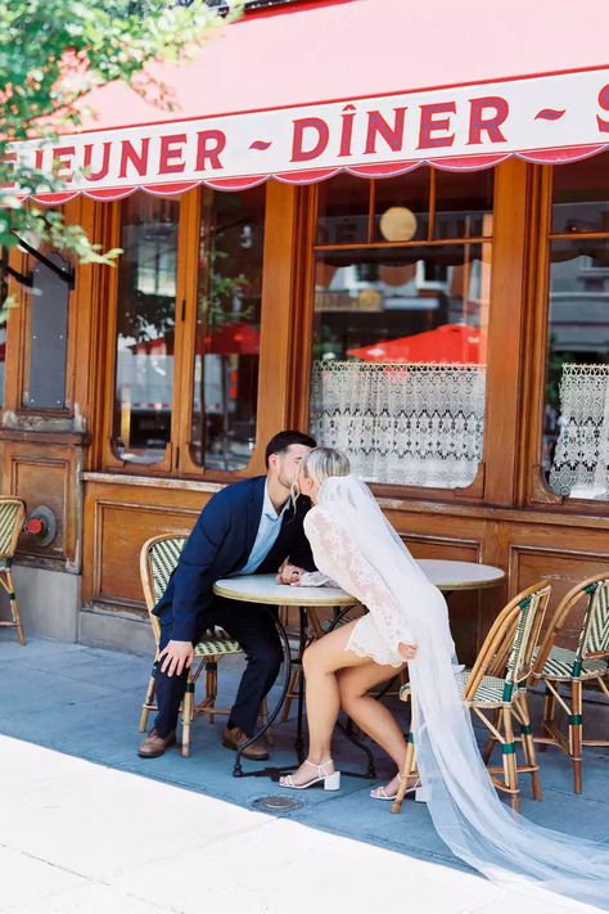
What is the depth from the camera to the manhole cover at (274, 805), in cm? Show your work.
Edges: (252, 802), (301, 806)
Real size across the line of sight ≈ 19.3 cm
Size in pixels = √((301 - 252)² + (806 - 802)²) = 49 px
Focal length ≈ 1200 px
Distance = focal length · real size / size in pixels = 1200 · 19.3 / 49 = 472.7 cm
